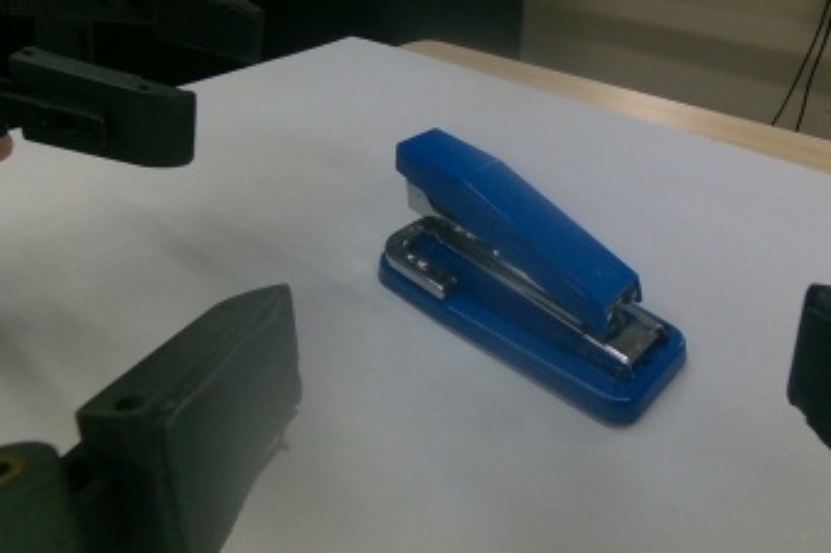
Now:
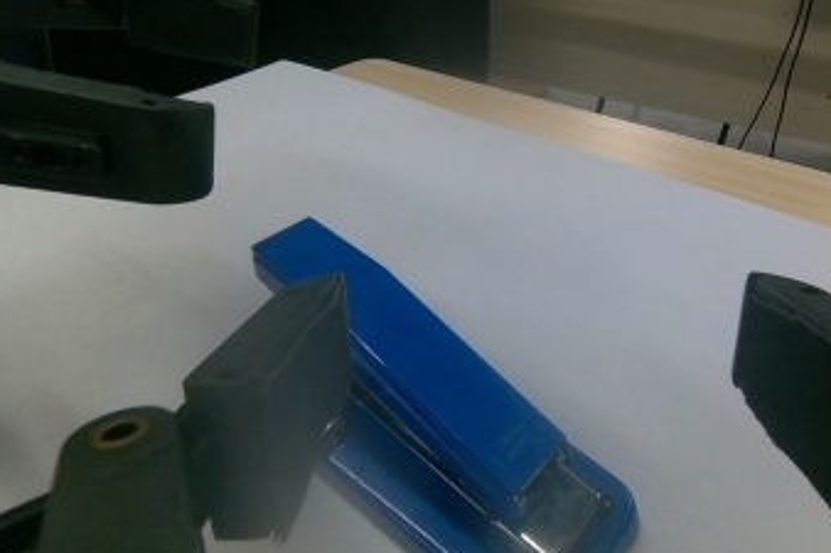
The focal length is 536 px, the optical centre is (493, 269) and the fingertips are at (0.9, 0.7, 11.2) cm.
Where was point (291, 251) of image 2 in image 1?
[428, 148]
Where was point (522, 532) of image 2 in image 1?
[606, 342]
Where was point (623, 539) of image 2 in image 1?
[675, 360]
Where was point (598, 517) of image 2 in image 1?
[658, 341]
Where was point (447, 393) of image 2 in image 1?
[554, 241]
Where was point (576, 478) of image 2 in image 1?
[641, 314]
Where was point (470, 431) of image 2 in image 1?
[572, 266]
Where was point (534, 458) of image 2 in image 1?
[618, 287]
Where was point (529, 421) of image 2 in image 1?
[614, 265]
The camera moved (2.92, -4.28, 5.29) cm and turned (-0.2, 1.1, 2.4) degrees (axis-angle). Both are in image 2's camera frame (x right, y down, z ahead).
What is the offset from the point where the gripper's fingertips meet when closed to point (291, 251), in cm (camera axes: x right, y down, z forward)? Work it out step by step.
Same point in image 1: (428, 148)
Lens distortion: small
Corrected for the turn = (428, 148) rotated by (0.2, -1.1, -2.4) degrees = (412, 149)
Parallax in x = 412 - 291 = 121 px
Pixels from centre = 412 - 493 = -81 px
Depth = (focal length * move right - pixels from centre * move ahead) / parallax = (536 * 2.92 - (-81) * 5.29) / 121 = (1565.12 - (-428.49)) / 121 = 1993.61 / 121 = 16.5 cm
Right of the camera = (x - centre x) * depth / focal length = (291 - 493) * 16.5 / 536 = -6.2 cm
Down from the camera = (y - centre y) * depth / focal length = (251 - 269) * 16.5 / 536 = -0.6 cm
Offset = (right, down, depth) - fingertips = (-6.2, -0.6, 16.5) - (0.9, 0.7, 11.2) = (-7.1, -1.3, 5.3) cm
Between the fingers? no
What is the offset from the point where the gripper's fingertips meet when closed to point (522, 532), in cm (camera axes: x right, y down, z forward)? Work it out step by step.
Same point in image 1: (606, 342)
Lens distortion: small
Corrected for the turn = (606, 342) rotated by (0.2, -1.1, -2.4) degrees = (598, 335)
Parallax in y = 335 - 532 = -197 px
Pixels from centre = 335 - 269 = 66 px
Depth = (focal length * move down - pixels from centre * move ahead) / parallax = (536 * (-4.28) - 66 * 5.29) / (-197) = (-2294.08 - 349.14) / (-197) = -2643.22 / (-197) = 13.4 cm
Right of the camera = (x - centre x) * depth / focal length = (522 - 493) * 13.4 / 536 = 0.7 cm
Down from the camera = (y - centre y) * depth / focal length = (532 - 269) * 13.4 / 536 = 6.6 cm
Offset = (right, down, depth) - fingertips = (0.7, 6.6, 13.4) - (0.9, 0.7, 11.2) = (-0.2, 5.9, 2.2) cm
Between the fingers? no
